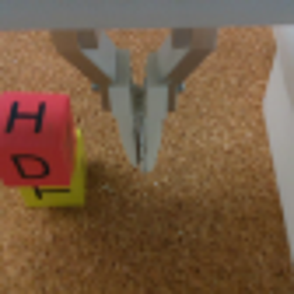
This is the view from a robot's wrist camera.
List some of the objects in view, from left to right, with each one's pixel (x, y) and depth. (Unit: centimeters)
- red letter block: [36, 145], 16.8 cm
- yellow letter block: [71, 194], 21.4 cm

